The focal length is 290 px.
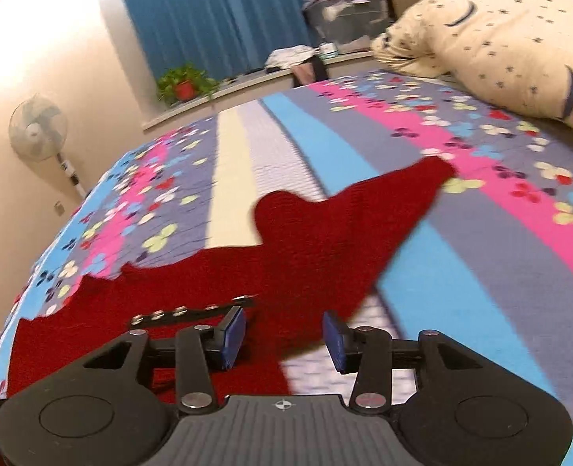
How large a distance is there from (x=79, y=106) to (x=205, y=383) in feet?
7.182

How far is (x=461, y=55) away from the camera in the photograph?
0.663 metres

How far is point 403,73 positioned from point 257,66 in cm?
146.5

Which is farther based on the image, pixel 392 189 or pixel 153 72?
pixel 153 72

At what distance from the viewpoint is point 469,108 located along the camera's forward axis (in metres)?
0.668

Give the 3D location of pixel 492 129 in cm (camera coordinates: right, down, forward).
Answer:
(48.9, -25.1, 54.6)

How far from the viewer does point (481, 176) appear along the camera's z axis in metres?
0.414

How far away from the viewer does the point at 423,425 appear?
4.5 cm

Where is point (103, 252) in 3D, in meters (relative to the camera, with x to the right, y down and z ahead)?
(-0.400, 0.038, 0.558)

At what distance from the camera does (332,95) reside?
1069mm

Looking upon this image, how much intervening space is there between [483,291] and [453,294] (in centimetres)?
3.5

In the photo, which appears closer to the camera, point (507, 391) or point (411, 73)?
point (507, 391)

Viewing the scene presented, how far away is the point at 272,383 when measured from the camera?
0.750ft

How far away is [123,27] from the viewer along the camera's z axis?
63.27 inches

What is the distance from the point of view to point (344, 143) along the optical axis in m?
0.637

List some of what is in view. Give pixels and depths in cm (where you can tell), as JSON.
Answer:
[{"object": "sleeve", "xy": [374, 214], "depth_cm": 37.1}, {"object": "potted plant", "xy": [185, 85], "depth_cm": 183.0}, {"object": "standing fan", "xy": [37, 129]}, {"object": "cream star-print pillow", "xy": [504, 49]}, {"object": "buttons", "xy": [193, 311], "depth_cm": 31.2}]

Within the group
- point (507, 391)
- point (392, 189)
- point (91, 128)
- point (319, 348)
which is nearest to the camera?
point (507, 391)

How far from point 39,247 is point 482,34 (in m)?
2.351
